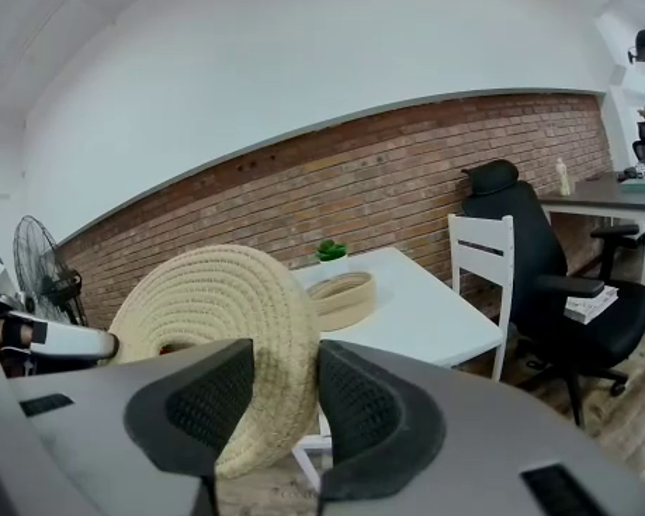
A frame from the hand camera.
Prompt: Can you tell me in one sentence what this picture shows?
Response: A gripper with two dark fingers is at a large round woven straw item, in a room with a white table, chairs, a fan and a brick wall.

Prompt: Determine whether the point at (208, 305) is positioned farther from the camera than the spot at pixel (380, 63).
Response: No.

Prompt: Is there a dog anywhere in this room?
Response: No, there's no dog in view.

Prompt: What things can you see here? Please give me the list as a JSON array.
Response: ["large round woven straw item", "small round woven item", "white table", "green plant in a white pot", "white chair", "black office chair", "black fan", "brick wall", "dark-topped desk", "gripper fingers"]

